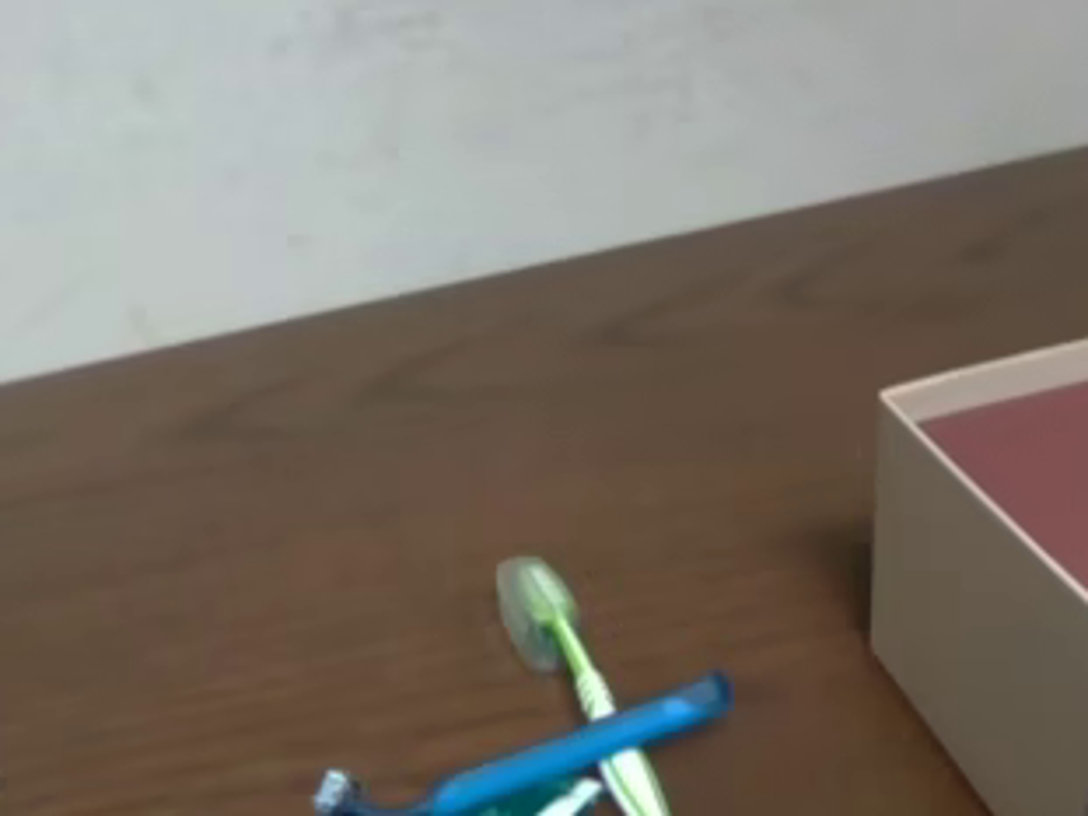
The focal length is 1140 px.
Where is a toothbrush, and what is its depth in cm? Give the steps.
Pixel: (676, 712)
Opposite edges: (318, 814), (725, 710)
Apparent span = √((725 - 318)² + (814 - 710)²) = 420 px
Physical span ≈ 11.8 cm
Distance from the camera = focal length × physical span / apparent span = 1140 × 11.8 / 420 = 32.0 cm
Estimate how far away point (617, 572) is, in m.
0.402
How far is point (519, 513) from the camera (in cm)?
44.2
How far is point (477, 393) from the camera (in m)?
0.525
